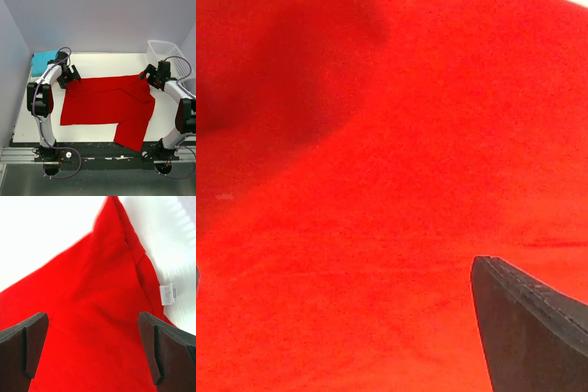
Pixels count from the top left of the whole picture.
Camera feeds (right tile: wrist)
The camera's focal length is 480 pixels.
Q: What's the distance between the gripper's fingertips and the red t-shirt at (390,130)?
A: Roughly 66 millimeters.
